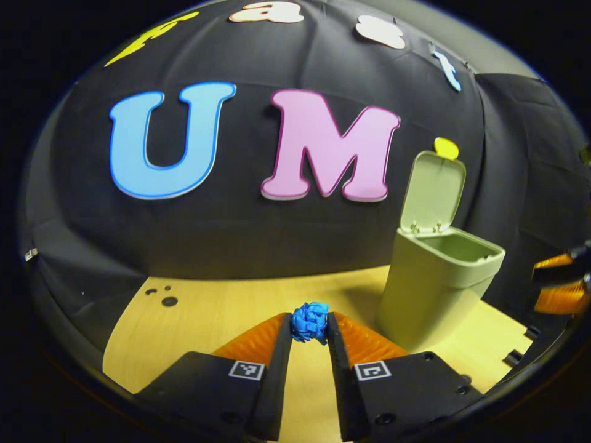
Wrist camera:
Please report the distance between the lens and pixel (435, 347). Depth: 29.4 cm.
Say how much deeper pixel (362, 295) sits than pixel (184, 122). Approximately 20.7 cm.
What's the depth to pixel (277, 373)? Estimated at 6.1 cm.
